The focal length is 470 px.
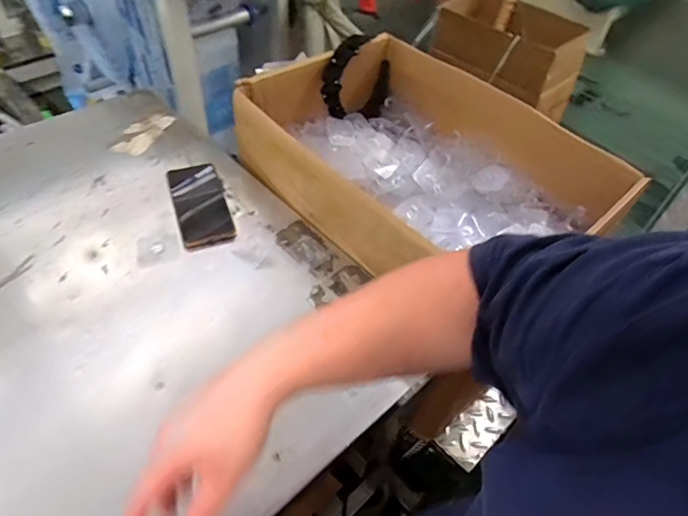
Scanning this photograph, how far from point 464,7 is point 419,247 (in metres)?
1.177

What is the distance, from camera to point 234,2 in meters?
1.204

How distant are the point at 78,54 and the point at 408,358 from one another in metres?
1.884

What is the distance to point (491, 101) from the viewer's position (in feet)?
2.560

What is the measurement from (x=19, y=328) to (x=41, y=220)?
180mm

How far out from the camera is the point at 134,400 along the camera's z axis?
0.530m

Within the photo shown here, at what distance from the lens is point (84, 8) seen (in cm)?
144.4

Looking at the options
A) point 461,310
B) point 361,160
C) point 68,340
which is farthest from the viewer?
point 361,160

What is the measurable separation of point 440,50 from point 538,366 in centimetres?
153.5

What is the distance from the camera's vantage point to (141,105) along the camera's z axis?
2.848 feet

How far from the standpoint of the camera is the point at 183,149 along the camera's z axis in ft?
2.612

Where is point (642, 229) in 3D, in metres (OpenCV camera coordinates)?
(0.924, -0.089, 1.461)

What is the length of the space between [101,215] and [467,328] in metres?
0.588

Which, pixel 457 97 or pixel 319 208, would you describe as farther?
pixel 457 97

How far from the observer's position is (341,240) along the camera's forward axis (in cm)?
67.6

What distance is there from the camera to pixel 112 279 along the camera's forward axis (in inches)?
24.66

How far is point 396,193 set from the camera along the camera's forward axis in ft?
2.602

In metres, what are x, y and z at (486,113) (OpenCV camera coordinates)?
(0.244, -0.248, 0.808)

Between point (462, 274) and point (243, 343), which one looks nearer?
point (462, 274)

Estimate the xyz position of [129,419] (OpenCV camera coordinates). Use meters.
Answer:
(-0.233, 0.176, 0.513)

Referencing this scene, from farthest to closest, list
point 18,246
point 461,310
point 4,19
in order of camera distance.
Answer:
1. point 4,19
2. point 18,246
3. point 461,310

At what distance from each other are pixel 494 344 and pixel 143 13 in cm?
133.0

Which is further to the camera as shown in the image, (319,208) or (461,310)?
(319,208)
